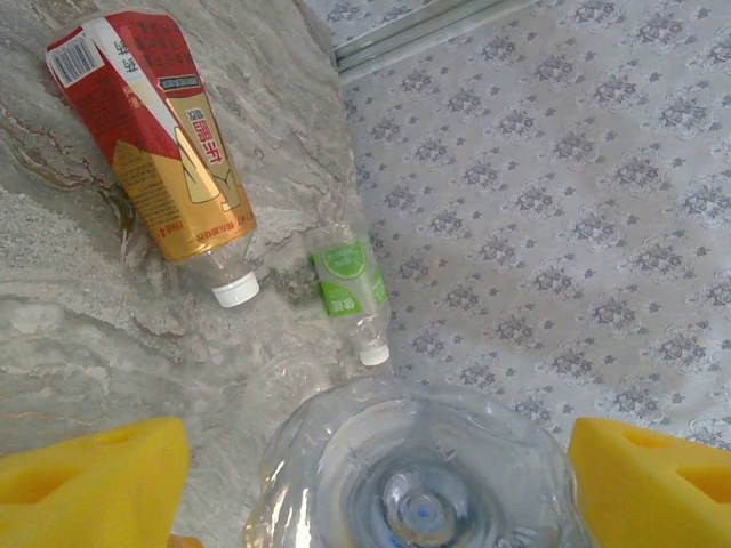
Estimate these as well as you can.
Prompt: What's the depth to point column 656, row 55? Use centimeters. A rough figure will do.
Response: Maybe 57 cm.

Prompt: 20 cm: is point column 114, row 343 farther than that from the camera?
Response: yes

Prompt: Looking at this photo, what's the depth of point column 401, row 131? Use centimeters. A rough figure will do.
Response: I'd estimate 71 cm.

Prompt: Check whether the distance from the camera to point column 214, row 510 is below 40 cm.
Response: yes

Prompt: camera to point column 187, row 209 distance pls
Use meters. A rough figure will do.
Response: It's roughly 0.27 m from the lens.

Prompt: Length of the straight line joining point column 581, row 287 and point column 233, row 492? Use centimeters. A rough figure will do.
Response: 50 cm

